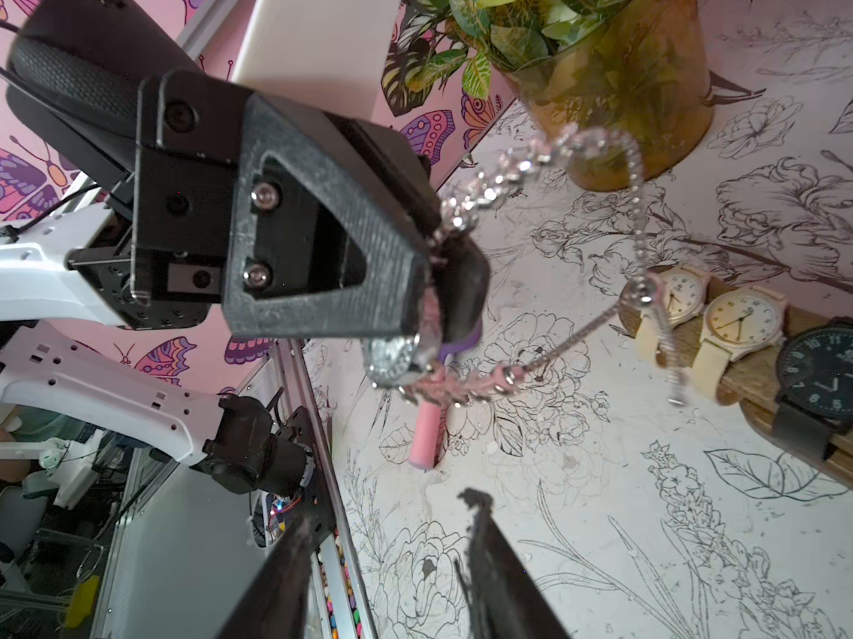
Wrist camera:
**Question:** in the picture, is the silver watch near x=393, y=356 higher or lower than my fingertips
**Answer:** higher

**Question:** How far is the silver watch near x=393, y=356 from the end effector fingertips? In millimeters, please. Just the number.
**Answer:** 43

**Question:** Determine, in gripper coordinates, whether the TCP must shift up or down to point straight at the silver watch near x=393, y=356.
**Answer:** up

